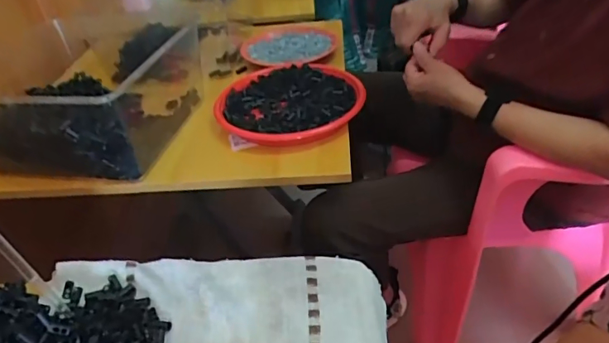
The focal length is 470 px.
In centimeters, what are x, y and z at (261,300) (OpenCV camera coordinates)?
(-4.3, 12.8, 46.8)

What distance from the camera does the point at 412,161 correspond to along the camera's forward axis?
0.959m

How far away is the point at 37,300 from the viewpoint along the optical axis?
428mm

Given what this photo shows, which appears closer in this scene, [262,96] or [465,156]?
[465,156]

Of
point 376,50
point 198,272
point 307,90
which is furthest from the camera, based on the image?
point 376,50

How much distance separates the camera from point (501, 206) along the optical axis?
67.5cm

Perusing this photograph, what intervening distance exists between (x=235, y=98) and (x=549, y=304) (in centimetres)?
77.5

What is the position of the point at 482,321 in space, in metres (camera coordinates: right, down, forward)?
(0.381, 0.319, 1.003)

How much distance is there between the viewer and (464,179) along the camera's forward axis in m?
0.686

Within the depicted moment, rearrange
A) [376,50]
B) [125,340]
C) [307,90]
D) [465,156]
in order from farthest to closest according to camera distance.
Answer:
1. [376,50]
2. [307,90]
3. [465,156]
4. [125,340]

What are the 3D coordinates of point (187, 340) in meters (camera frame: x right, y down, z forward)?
(-0.110, 0.158, 0.440)

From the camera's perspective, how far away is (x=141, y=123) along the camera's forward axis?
2.098 ft

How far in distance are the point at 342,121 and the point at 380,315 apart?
321mm

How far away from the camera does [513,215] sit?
71.0 centimetres

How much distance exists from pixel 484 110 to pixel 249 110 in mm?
357

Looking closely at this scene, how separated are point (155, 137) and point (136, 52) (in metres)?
0.315

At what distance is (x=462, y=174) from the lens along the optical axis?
2.257 ft

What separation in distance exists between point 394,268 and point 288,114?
1.488 ft

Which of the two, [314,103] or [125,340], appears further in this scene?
[314,103]

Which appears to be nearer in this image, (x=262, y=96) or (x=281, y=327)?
(x=281, y=327)

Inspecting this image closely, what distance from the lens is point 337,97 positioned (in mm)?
750

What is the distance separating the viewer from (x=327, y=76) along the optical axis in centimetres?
79.5

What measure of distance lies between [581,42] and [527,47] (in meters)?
0.099
